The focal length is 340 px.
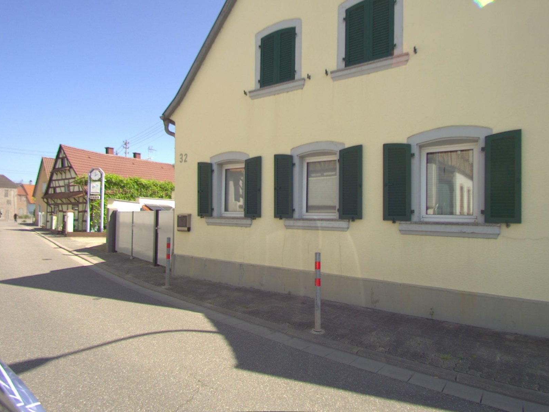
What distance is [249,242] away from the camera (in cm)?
698

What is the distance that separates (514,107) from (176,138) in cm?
674

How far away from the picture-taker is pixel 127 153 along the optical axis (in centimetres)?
3481

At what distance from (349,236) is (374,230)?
1.44 ft

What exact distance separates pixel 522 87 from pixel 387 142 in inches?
71.4

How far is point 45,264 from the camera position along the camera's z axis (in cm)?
861

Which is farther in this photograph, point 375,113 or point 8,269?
point 8,269

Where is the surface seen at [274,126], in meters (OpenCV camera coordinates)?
(0.00, -1.52, 6.71)

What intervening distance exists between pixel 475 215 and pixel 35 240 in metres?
18.2

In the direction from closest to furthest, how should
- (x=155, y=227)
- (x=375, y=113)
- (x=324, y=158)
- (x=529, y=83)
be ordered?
(x=529, y=83) < (x=375, y=113) < (x=324, y=158) < (x=155, y=227)

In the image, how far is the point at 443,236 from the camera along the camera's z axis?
4939 mm

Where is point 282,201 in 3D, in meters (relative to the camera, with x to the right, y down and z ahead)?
(0.16, -0.09, 6.53)

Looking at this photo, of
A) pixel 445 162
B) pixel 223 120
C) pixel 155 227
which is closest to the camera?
pixel 445 162

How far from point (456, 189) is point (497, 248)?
3.27ft

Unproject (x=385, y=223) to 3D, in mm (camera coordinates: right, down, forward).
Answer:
(1765, 264, 5422)

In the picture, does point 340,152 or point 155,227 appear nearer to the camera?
point 340,152

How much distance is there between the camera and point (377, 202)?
5509mm

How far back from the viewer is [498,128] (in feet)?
14.9

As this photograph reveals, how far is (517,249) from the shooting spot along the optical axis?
444 centimetres

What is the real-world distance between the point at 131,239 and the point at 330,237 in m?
8.04

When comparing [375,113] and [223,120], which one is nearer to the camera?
[375,113]

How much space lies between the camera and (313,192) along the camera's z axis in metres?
6.51

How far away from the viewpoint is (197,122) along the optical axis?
787 centimetres
